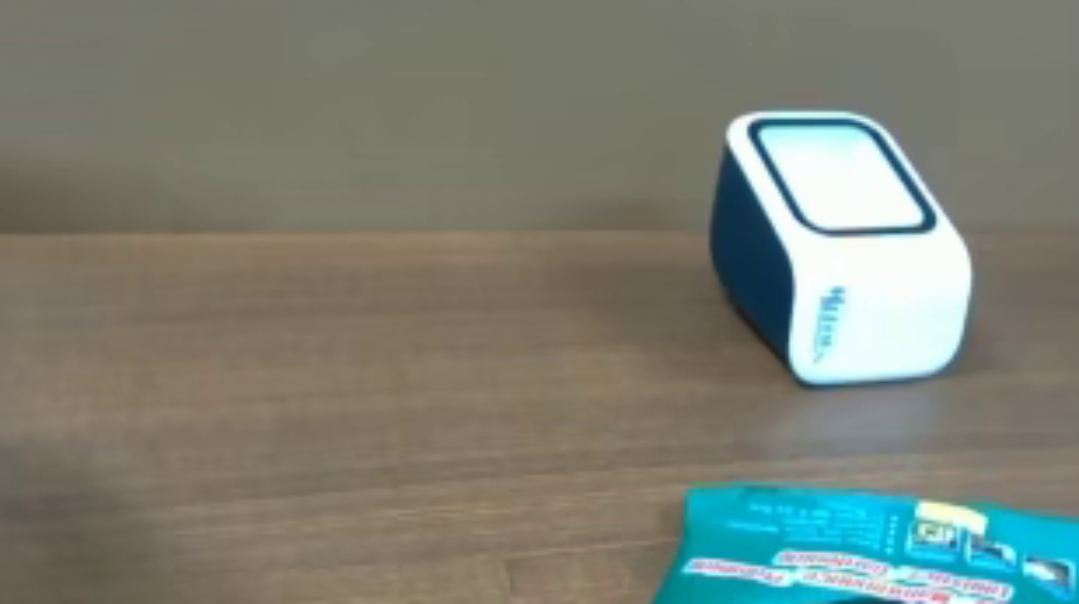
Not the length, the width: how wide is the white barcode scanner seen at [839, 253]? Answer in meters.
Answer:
About 0.116 metres
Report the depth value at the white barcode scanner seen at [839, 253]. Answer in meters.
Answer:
About 0.486 metres
